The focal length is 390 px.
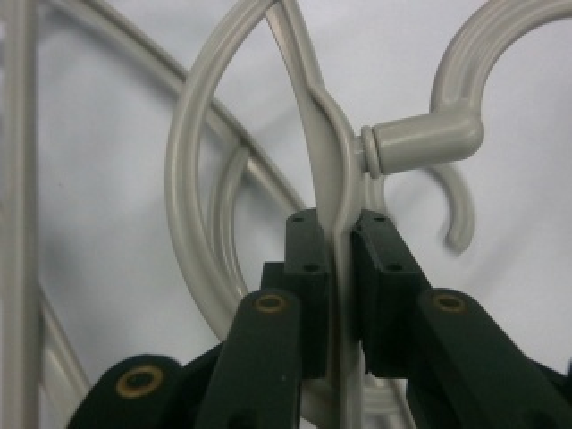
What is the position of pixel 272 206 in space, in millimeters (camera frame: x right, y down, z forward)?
(-6, -4, 173)

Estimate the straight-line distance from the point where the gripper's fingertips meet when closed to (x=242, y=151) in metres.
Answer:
0.077

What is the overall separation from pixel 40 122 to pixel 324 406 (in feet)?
0.502

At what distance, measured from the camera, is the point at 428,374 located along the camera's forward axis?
0.214 ft

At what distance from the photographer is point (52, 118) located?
162 millimetres

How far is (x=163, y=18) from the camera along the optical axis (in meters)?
0.186

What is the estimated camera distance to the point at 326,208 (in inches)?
3.74

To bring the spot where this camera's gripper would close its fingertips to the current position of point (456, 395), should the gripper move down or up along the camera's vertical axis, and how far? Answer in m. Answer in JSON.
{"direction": "down", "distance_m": 0.017}

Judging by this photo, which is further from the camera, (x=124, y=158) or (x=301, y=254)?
(x=124, y=158)

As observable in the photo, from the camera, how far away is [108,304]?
0.148 m

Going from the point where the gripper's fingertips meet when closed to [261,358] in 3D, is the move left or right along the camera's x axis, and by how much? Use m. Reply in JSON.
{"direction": "left", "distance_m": 0.018}

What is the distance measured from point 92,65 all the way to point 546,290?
0.801ft

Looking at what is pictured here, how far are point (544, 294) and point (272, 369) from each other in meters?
0.195

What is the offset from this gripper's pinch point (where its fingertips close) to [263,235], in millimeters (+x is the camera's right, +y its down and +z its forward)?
(-24, 1, 56)

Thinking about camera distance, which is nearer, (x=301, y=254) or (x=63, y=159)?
(x=301, y=254)

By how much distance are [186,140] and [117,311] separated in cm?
8.4

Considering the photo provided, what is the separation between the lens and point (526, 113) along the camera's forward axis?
0.225 m

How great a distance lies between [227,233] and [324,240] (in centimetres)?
7.9

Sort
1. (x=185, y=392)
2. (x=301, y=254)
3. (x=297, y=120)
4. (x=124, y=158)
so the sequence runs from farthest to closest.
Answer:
(x=297, y=120) → (x=124, y=158) → (x=301, y=254) → (x=185, y=392)

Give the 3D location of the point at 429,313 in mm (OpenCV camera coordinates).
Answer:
(25, 17, 65)

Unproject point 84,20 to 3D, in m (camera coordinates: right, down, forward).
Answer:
(-0.090, -0.087, 0.177)

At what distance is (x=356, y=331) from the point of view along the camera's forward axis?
90 millimetres

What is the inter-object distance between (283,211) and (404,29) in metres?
0.136

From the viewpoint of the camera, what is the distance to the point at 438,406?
6.2 centimetres

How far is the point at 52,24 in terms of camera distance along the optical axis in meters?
0.173

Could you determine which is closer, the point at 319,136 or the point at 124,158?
the point at 319,136

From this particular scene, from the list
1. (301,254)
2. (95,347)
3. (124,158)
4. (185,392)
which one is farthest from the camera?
(124,158)
